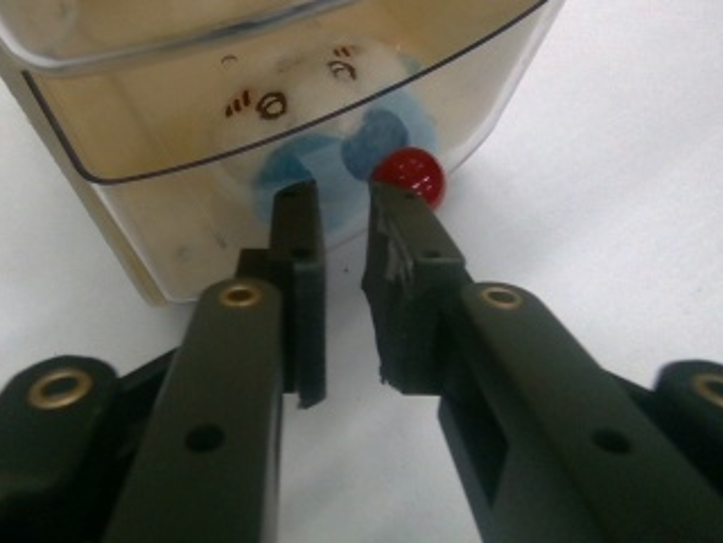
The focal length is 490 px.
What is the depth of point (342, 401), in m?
0.15
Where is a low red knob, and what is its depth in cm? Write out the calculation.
Location: (410, 173)
Edges: (384, 158), (443, 186)
Apparent size = √((443 − 384)² + (186 − 158)²) = 65 px
Physical size ≈ 1.3 cm
Distance from the camera = focal length × physical size / apparent size = 490 × 1.3 / 65 = 9.8 cm
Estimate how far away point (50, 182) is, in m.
0.17
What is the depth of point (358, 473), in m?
0.14
